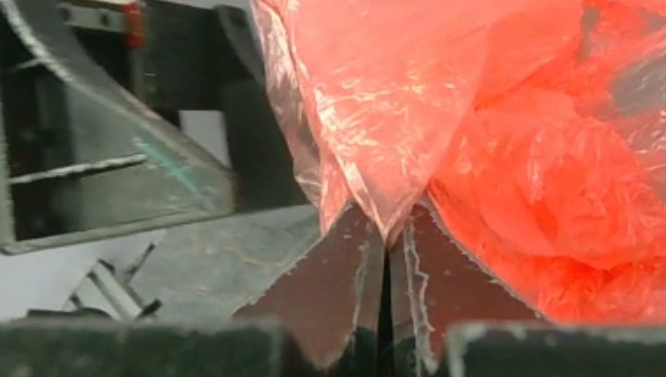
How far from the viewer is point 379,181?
4.80 inches

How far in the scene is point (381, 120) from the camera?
13.0 centimetres

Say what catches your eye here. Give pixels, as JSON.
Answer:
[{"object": "film", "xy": [572, 14]}]

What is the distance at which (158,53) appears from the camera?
0.332m

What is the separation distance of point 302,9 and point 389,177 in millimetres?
37

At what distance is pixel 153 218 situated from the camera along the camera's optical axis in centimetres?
25.0

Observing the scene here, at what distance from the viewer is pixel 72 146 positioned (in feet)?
0.872

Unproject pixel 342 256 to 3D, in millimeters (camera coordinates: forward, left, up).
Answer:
(100, -1, -9)

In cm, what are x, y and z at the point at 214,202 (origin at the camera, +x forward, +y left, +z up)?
(24.0, 3.6, -0.4)

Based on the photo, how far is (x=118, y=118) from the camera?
0.839ft

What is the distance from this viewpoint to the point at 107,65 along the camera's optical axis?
32.4 centimetres

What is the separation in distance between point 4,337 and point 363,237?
74 millimetres

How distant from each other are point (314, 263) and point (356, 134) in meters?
0.036

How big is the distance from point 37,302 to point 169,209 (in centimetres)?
67.1

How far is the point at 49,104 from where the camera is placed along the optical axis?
0.886 ft
